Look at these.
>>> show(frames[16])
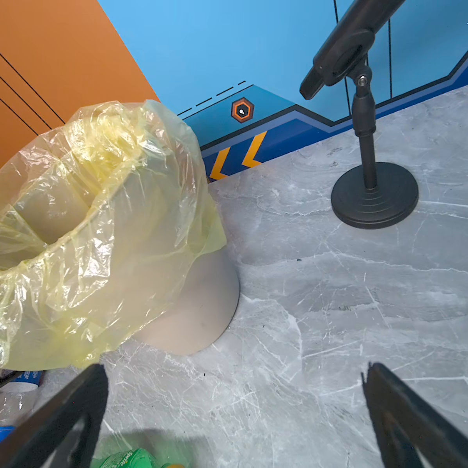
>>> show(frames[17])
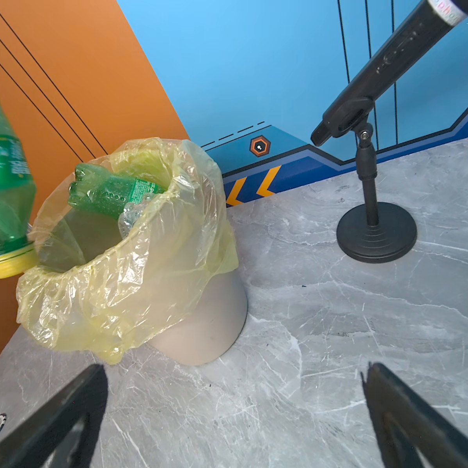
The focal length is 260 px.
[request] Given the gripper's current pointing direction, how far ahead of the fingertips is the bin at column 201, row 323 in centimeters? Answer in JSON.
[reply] {"result_cm": 18.7}
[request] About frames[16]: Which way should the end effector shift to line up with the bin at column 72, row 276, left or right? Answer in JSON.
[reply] {"result": "left"}
